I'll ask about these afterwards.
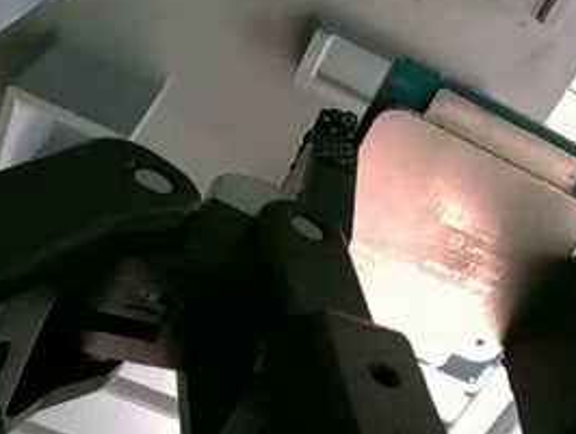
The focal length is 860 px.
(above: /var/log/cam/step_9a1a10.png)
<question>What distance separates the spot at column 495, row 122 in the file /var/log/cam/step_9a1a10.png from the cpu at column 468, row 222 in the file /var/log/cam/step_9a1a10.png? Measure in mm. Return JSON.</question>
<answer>{"result_mm": 18}</answer>
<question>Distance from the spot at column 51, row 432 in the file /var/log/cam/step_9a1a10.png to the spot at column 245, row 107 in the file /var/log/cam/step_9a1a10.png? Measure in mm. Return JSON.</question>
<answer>{"result_mm": 170}</answer>
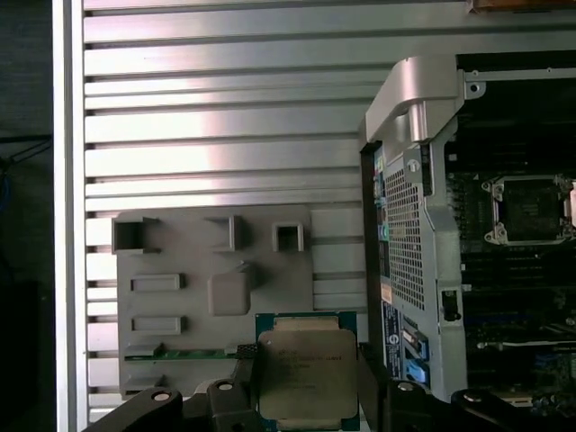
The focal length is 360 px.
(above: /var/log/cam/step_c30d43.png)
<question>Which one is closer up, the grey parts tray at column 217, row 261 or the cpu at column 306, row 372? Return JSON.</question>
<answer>{"result": "cpu"}</answer>
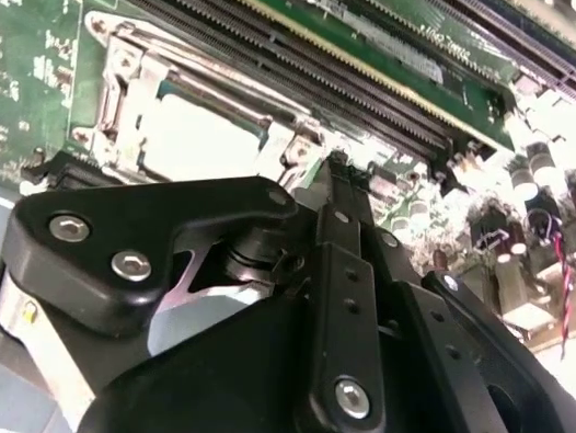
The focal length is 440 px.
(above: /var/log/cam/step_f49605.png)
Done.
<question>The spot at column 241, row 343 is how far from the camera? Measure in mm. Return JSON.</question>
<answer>{"result_mm": 72}</answer>
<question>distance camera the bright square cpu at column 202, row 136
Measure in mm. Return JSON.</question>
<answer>{"result_mm": 165}</answer>
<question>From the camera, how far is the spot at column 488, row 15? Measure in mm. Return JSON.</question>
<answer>{"result_mm": 114}</answer>
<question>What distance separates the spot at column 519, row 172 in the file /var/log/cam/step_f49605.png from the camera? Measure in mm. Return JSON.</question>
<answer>{"result_mm": 158}</answer>
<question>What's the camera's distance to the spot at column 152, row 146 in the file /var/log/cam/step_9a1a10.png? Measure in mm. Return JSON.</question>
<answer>{"result_mm": 281}</answer>
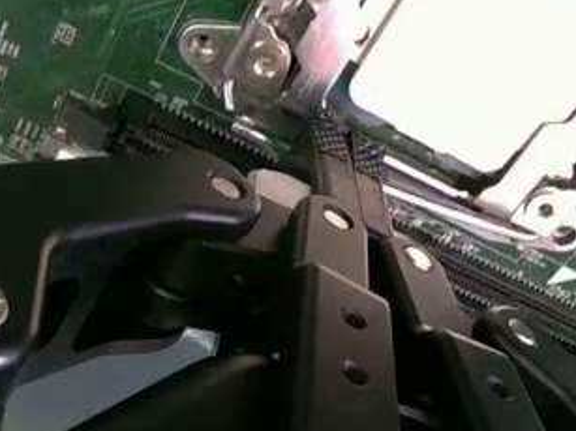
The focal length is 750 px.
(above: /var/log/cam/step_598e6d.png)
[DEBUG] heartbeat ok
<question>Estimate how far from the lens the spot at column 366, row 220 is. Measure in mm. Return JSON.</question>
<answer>{"result_mm": 126}</answer>
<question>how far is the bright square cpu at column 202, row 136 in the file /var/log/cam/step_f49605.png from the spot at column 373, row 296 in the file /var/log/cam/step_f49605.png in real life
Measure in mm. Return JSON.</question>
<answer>{"result_mm": 103}</answer>
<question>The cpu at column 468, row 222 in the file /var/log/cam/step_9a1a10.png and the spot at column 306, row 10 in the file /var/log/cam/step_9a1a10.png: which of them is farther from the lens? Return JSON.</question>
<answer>{"result": "spot at column 306, row 10 in the file /var/log/cam/step_9a1a10.png"}</answer>
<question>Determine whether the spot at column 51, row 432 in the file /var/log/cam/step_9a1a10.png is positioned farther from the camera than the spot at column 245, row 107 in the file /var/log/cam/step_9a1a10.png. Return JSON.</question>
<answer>{"result": true}</answer>
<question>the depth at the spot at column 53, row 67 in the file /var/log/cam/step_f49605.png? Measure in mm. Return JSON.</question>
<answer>{"result_mm": 165}</answer>
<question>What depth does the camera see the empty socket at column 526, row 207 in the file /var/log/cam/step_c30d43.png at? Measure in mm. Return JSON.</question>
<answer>{"result_mm": 380}</answer>
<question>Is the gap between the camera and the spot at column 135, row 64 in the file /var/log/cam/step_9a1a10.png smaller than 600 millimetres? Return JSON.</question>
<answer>{"result": true}</answer>
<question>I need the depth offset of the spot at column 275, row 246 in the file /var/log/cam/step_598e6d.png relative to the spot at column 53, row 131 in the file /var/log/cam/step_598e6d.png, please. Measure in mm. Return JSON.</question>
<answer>{"result_mm": -49}</answer>
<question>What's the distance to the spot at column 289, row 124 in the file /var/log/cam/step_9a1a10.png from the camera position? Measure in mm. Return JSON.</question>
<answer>{"result_mm": 271}</answer>
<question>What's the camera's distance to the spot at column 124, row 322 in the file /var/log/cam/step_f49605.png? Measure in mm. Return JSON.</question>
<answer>{"result_mm": 71}</answer>
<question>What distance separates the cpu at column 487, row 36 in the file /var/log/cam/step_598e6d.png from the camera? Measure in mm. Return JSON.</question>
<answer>{"result_mm": 140}</answer>
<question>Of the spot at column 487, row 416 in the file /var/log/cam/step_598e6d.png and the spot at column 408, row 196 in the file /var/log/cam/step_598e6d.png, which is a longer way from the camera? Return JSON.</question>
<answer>{"result": "spot at column 408, row 196 in the file /var/log/cam/step_598e6d.png"}</answer>
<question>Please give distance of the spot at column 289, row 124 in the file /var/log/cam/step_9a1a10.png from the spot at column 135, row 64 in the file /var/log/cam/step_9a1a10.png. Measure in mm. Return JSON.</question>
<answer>{"result_mm": 49}</answer>
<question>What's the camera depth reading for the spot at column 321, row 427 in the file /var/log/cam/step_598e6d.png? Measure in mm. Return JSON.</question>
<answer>{"result_mm": 71}</answer>
